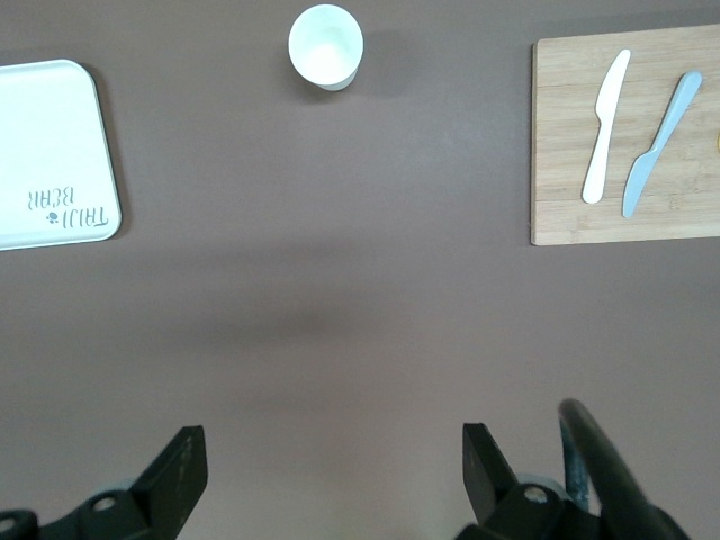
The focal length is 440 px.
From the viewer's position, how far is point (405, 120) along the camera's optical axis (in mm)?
529

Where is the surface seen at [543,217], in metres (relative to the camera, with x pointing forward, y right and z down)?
(0.531, 0.222, -0.066)

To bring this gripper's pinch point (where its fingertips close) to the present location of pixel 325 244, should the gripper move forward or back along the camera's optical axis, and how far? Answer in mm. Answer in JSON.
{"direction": "forward", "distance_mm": 398}

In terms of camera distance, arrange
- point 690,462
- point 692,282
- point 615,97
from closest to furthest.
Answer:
point 615,97 → point 692,282 → point 690,462

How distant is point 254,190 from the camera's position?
552 millimetres

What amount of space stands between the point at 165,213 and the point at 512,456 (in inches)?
22.63

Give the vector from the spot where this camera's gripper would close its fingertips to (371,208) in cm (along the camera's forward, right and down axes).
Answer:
(38.7, 2.2, -13.9)

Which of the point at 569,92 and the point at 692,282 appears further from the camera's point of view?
the point at 692,282

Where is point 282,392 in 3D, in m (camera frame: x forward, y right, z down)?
(0.603, -0.111, 0.167)

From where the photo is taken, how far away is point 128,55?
52.8cm

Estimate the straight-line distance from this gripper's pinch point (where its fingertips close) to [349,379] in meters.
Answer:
0.440

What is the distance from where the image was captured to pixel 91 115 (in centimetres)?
53.9

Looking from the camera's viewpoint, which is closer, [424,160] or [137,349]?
[424,160]

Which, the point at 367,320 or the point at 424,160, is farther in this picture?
the point at 367,320

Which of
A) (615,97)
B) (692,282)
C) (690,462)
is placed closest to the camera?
(615,97)

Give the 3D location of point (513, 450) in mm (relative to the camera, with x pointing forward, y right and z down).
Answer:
(605, 211, 250)

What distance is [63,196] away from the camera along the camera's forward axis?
1.840 ft

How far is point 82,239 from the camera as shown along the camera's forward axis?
0.570 metres

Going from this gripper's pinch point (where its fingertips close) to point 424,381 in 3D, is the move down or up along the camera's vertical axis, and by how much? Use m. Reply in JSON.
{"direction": "down", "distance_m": 0.090}

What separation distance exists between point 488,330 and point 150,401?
1.580 feet

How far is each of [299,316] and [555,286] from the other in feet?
1.099

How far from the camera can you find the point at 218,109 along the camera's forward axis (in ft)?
1.758

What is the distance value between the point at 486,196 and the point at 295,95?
0.266 m

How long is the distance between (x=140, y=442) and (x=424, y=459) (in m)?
0.411

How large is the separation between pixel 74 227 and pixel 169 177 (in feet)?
0.482

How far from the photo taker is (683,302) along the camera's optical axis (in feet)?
1.821

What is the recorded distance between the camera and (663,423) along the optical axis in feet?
1.928
